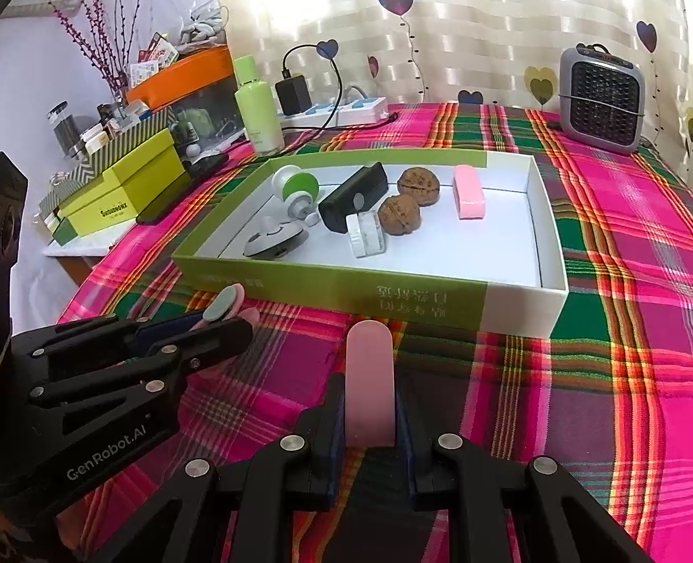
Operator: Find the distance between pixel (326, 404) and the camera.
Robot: 9.5 cm or so.
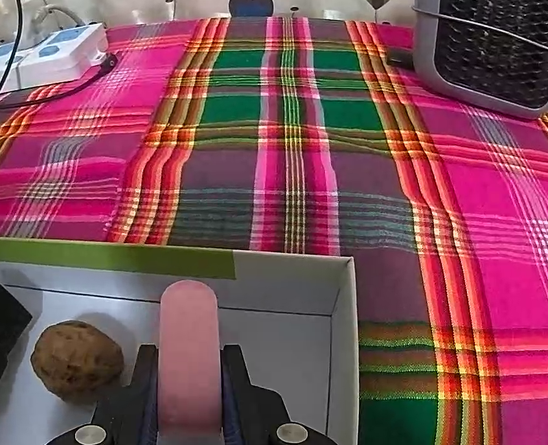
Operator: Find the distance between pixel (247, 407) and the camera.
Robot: 8.6 cm or so.
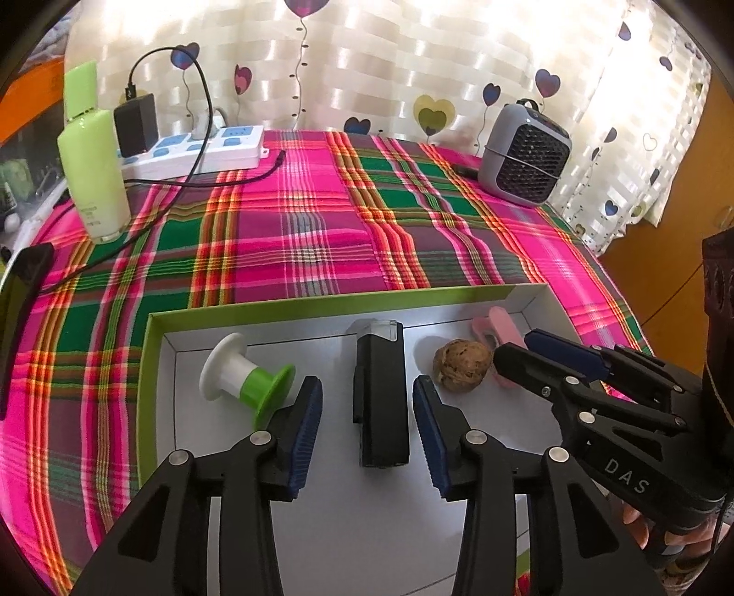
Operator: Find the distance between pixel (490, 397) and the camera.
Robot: 15.0 cm or so.
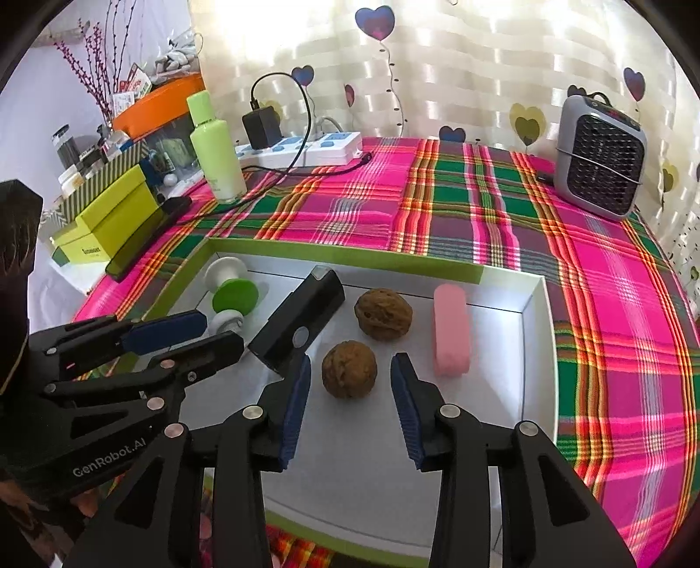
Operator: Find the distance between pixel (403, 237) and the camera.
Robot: 20.8 cm or so.
